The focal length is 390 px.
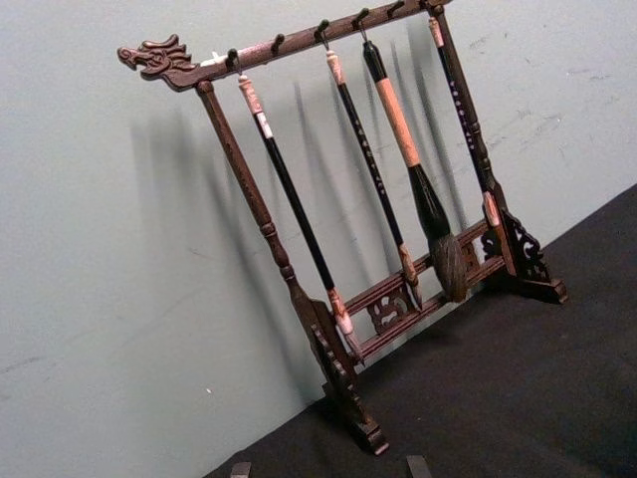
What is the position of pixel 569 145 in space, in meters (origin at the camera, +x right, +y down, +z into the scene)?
(0.316, -0.110, 0.492)

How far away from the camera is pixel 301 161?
379 mm

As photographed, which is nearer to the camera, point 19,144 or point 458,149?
point 19,144

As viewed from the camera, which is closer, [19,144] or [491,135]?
[19,144]

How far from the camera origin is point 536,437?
1.006 ft

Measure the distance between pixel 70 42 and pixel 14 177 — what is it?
11.4 centimetres

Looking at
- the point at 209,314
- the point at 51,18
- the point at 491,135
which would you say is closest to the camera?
the point at 51,18

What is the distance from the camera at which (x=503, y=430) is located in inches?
12.58

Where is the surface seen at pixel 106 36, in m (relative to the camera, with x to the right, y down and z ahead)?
(-0.170, -0.156, 0.308)

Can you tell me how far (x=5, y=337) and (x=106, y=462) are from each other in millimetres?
152

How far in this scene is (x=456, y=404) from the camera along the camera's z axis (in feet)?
1.16

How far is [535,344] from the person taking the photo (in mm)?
379

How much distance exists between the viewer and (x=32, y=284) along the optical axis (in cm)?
32.4

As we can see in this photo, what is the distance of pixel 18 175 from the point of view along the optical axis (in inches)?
12.06

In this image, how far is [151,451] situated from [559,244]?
52.2 cm

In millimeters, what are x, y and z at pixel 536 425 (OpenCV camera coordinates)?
(176, 156, 315)

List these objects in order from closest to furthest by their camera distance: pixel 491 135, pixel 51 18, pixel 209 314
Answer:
1. pixel 51 18
2. pixel 209 314
3. pixel 491 135

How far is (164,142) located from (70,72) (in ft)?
0.28

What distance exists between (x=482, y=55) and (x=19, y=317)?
513 millimetres

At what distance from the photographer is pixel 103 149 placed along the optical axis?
322 millimetres

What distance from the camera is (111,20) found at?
0.31m

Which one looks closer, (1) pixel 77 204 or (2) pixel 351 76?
(1) pixel 77 204

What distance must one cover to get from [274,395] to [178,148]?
26.8 cm
